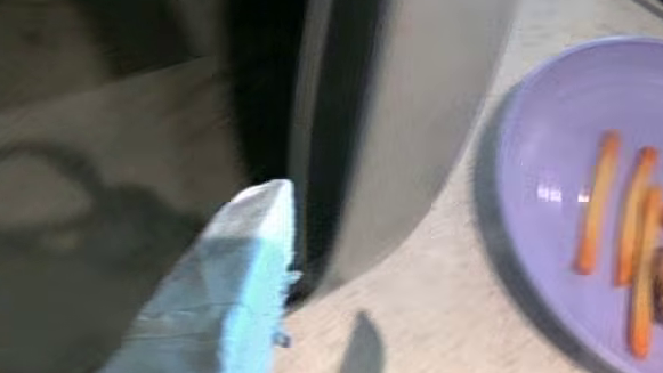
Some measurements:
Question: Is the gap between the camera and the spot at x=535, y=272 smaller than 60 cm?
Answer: Yep.

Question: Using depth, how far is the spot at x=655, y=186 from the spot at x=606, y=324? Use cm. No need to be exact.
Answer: 8 cm.

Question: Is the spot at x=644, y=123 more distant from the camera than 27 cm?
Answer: Yep.

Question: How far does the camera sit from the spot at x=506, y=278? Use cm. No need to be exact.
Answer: 33 cm.

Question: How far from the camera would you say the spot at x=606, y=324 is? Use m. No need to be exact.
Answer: 0.32 m.

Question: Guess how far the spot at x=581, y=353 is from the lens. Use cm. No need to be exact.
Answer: 32 cm.

